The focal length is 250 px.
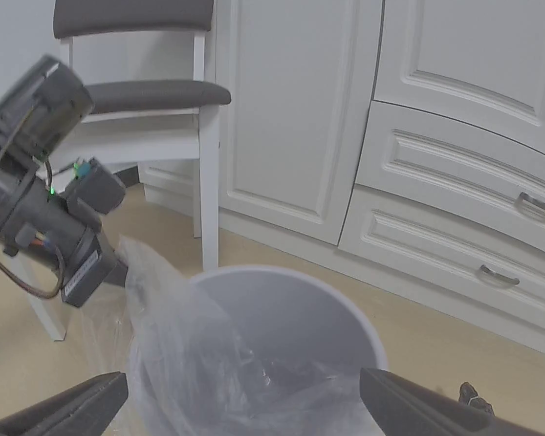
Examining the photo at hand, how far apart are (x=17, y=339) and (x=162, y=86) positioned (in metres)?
0.59

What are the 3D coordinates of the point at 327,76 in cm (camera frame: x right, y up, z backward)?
(12.5, 30.7, -52.2)

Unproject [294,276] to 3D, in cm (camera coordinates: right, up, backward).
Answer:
(2.7, -6.6, -28.4)

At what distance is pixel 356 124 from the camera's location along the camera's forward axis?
0.54m

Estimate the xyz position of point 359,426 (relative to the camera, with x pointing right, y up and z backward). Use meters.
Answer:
(0.073, -0.157, -0.154)

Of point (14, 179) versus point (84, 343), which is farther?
point (84, 343)

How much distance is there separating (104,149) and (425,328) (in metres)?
0.73

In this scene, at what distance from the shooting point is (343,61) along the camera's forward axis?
49.5cm

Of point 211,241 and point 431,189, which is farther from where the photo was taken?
point 431,189

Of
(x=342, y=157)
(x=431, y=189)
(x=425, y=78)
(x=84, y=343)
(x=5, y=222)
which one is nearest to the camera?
(x=5, y=222)

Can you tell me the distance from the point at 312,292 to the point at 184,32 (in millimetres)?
764

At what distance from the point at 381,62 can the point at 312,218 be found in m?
0.40

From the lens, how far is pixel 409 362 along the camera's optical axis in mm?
452

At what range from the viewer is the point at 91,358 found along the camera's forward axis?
1.180 ft

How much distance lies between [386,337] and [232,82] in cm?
71.8

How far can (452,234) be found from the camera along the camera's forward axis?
51.3 centimetres

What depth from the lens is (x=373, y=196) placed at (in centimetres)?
57.3

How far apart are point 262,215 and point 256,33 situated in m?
0.48

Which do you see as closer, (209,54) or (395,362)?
(395,362)

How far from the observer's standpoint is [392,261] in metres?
0.60

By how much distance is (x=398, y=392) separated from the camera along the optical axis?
2.65 inches

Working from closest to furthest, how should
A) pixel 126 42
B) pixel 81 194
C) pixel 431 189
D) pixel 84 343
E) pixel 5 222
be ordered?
pixel 5 222
pixel 81 194
pixel 84 343
pixel 431 189
pixel 126 42

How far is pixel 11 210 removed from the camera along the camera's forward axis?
0.11 metres
